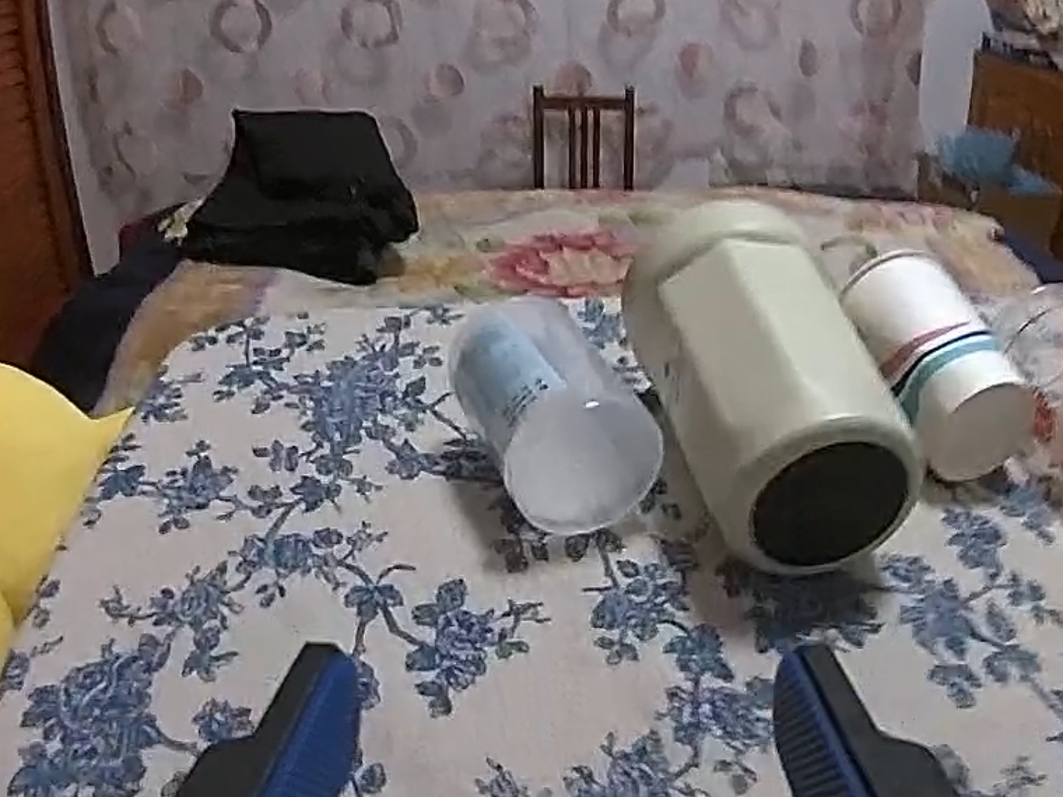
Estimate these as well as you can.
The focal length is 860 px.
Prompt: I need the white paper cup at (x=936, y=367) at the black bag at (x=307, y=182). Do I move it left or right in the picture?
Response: Left

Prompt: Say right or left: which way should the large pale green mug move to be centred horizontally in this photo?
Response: Left

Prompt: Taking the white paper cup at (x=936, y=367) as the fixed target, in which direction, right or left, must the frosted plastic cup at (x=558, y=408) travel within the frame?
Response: Right

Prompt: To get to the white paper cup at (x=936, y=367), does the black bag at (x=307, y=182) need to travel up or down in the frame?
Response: Down

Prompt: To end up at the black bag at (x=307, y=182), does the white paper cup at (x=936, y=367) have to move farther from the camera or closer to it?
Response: Farther

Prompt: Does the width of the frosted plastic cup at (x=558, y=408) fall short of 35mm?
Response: No

